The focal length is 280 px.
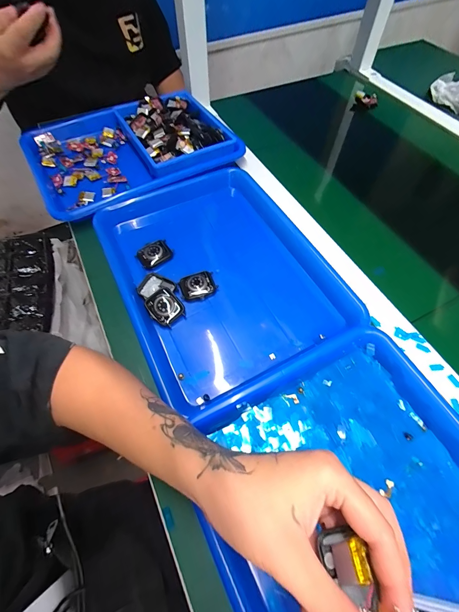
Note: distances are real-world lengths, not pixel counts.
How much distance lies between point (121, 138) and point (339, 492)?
2.001ft

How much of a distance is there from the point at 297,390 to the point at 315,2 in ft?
5.208

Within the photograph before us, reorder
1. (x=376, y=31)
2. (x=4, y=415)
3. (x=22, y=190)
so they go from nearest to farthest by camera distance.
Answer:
(x=4, y=415), (x=376, y=31), (x=22, y=190)

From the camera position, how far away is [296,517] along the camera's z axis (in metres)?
0.162

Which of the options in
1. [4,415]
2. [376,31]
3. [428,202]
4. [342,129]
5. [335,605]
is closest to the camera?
[335,605]

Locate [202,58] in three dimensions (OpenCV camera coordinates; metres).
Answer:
(-0.051, -0.472, 0.535)

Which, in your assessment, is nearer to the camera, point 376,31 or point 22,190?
point 376,31

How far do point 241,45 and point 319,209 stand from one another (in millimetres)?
646

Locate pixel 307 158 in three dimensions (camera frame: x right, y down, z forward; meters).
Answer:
(0.235, -0.444, 0.845)

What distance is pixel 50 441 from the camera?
12.52 inches

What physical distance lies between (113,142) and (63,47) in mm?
132

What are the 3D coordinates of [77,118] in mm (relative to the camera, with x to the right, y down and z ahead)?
(-269, -333, 499)

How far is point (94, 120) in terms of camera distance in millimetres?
513

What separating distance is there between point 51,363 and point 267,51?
1.433 metres

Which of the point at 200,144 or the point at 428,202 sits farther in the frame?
the point at 428,202

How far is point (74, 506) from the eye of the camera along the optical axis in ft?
1.413

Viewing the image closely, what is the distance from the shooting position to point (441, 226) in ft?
4.514

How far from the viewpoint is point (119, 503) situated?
41.5 centimetres

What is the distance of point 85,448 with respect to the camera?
84.9 cm

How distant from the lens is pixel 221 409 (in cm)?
27.2

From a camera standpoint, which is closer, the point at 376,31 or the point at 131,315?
the point at 131,315

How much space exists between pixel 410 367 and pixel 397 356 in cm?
1.6

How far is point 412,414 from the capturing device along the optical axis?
0.932ft
